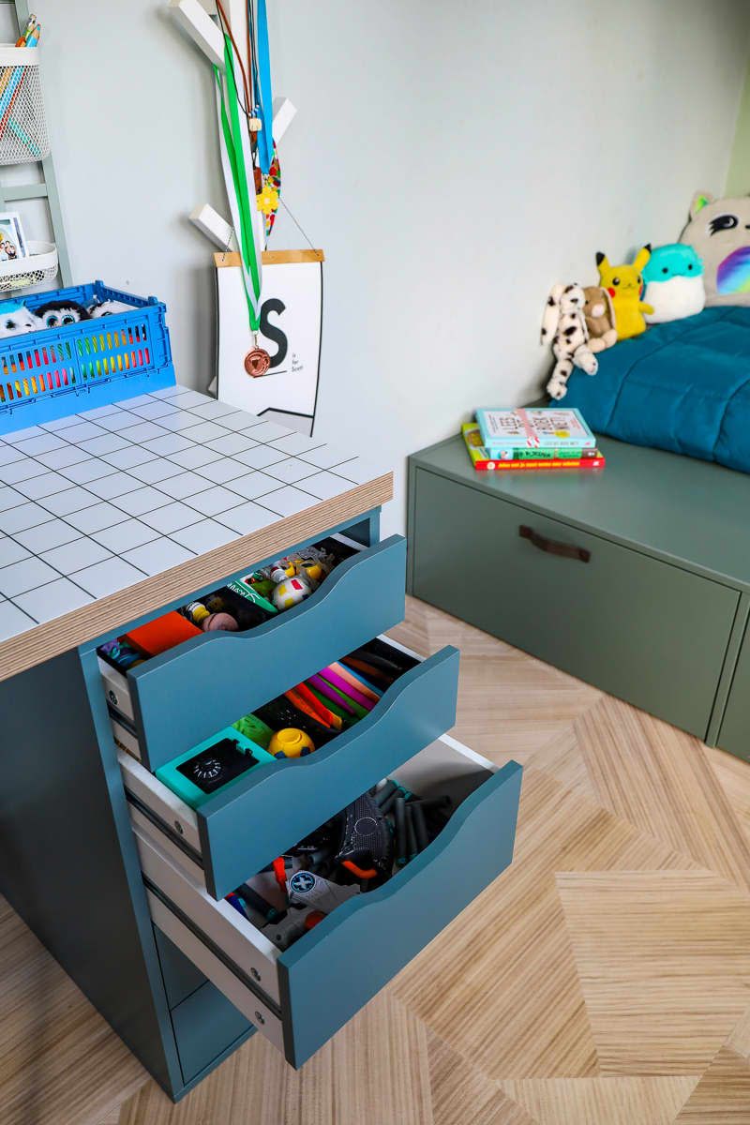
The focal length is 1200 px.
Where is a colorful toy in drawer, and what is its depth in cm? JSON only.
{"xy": [212, 766], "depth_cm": 138.4}
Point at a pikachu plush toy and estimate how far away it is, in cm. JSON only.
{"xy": [625, 292], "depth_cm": 254.8}
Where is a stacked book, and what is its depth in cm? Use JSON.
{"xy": [531, 440], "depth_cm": 229.8}
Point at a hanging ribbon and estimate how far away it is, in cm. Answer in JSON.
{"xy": [238, 184], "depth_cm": 175.1}
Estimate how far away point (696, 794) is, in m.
2.005
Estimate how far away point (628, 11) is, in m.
2.306
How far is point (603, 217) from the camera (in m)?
2.503
